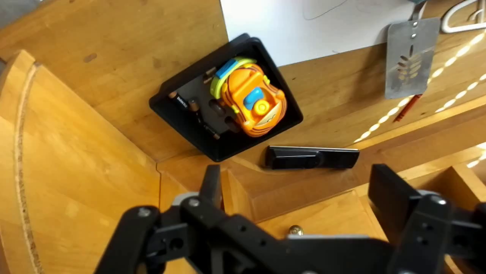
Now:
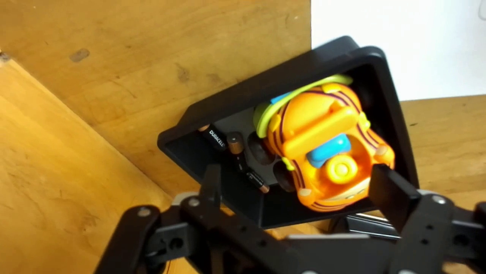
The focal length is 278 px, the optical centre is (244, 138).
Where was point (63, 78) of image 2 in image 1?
[77, 74]
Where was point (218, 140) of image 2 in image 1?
[183, 103]
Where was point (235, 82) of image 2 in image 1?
[189, 64]
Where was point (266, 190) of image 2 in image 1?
[218, 137]
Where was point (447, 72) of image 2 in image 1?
[300, 47]
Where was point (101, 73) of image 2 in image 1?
[103, 68]
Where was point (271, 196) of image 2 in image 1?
[221, 141]
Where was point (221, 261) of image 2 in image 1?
on the gripper
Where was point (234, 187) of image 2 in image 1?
[196, 134]
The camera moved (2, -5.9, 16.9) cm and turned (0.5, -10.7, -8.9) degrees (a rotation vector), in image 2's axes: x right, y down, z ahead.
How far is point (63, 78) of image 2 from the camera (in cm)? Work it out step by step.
Match in image 1: (77, 74)
Lens distortion: small
Without the rotation = (77, 74) rotated by (-0.5, 10.7, 8.9) degrees = (152, 63)
Disparity in x = 152 - 63 = 89 px
Pixels from centre = 152 - 244 = -92 px
Depth = (focal length * move right - pixels from centre * move ahead) / disparity = (278 * 2 - (-92) * 16.9) / 89 = (556 - (-1554.8)) / 89 = 2110.8 / 89 = 23.7 cm
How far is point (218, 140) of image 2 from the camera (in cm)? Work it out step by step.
Match in image 1: (183, 103)
Lens distortion: small
Without the rotation = (183, 103) rotated by (-0.5, 10.7, 8.9) degrees = (241, 101)
Disparity in y = 101 - 140 = -39 px
Pixels from centre = 101 - 138 = -37 px
Depth = (focal length * move down - pixels from centre * move ahead) / disparity = (278 * (-5.9) - (-37) * 16.9) / (-39) = (-1640.2 - (-625.3)) / (-39) = -1014.9 / (-39) = 26.0 cm
